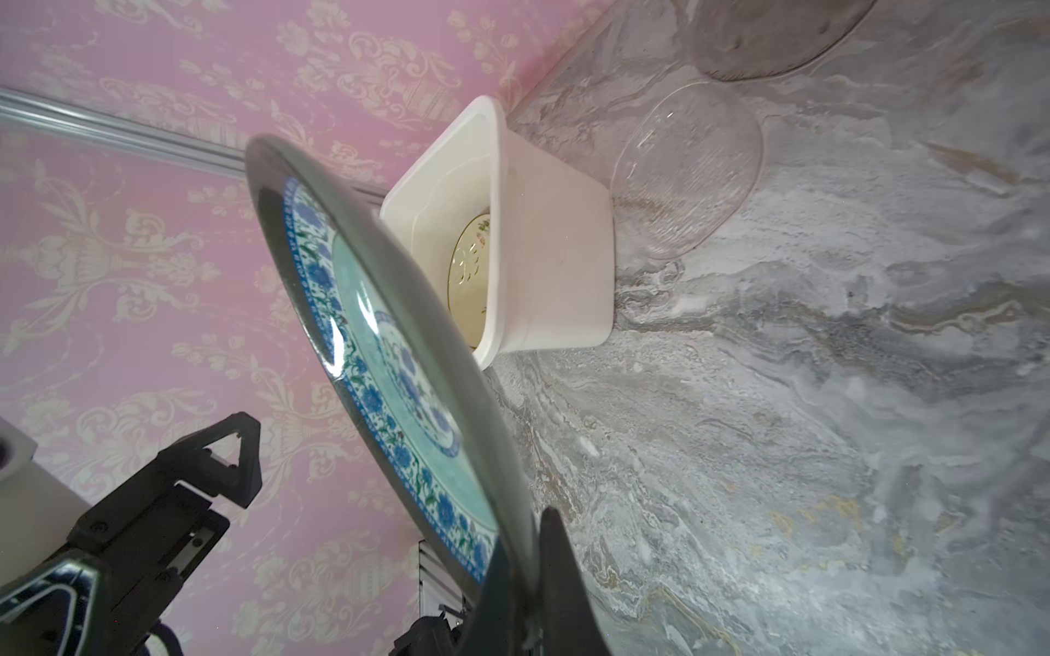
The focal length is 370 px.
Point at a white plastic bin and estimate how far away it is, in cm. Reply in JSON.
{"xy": [566, 258], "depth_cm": 36.5}
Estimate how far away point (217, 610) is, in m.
0.604
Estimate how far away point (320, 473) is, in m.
0.722
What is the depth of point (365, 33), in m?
0.490
